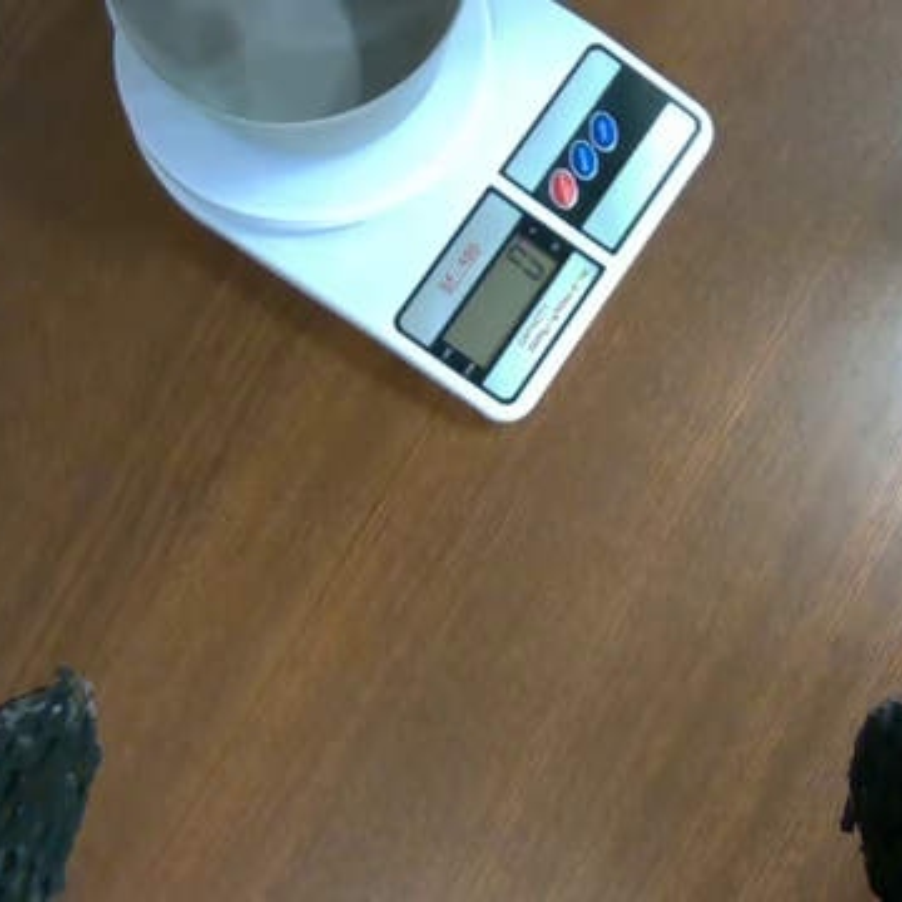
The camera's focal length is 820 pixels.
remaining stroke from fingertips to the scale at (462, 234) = 24.9 cm
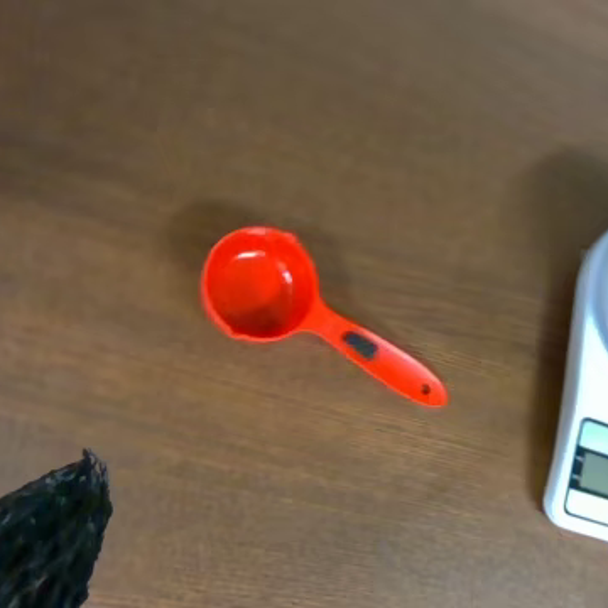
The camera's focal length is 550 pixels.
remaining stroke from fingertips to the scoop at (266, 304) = 19.7 cm
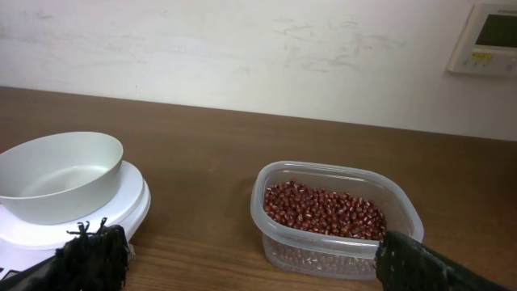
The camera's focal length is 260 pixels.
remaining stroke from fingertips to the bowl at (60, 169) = 19.7 cm
